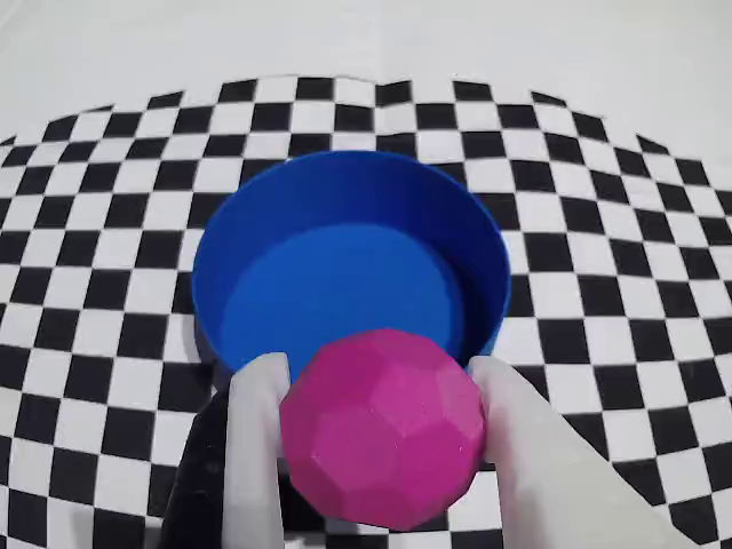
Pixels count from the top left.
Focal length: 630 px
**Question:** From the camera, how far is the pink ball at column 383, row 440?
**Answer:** 92 mm

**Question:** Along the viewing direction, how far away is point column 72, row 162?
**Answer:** 263 mm

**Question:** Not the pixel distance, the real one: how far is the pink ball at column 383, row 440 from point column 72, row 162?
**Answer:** 250 mm

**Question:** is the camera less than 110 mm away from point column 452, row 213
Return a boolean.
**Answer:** false

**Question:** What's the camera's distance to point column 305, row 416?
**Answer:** 97 mm

